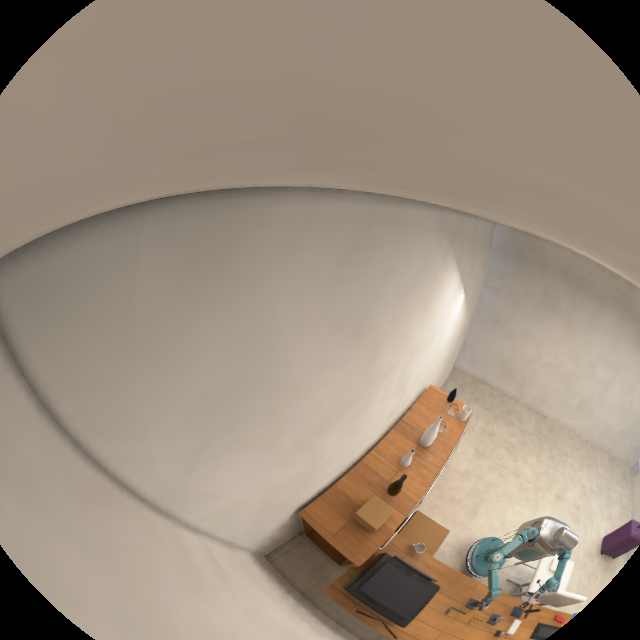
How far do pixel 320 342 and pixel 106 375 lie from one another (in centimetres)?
51.4

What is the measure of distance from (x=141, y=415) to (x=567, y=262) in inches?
167.42

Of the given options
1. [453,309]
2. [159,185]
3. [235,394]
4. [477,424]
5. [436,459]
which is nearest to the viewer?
[159,185]

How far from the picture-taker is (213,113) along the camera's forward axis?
0.096 ft

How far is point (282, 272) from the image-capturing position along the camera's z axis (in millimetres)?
461

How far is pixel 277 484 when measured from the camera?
0.84m

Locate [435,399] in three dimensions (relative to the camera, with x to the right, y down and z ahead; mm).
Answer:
(1131, 778, 2030)

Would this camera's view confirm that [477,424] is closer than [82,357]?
No

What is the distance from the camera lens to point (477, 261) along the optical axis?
1955 mm

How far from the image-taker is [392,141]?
0.05 metres

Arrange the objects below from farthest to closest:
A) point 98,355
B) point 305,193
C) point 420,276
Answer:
point 420,276, point 305,193, point 98,355

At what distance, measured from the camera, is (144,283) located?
282 mm

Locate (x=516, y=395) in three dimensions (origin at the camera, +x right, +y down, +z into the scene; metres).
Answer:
(3.518, 1.352, 3.036)

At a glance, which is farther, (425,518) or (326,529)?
(425,518)

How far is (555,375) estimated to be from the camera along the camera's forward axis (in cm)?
239.3

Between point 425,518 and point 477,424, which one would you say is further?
point 477,424

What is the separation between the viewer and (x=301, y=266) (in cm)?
48.9

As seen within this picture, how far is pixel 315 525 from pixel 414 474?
31.45 inches

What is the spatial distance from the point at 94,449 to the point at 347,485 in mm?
1539

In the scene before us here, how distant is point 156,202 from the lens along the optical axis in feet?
0.81

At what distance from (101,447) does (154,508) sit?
32.6 cm

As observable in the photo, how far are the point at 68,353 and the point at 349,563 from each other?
1.94 metres

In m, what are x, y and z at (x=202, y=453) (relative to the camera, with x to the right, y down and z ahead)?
(-0.301, 0.341, 0.484)
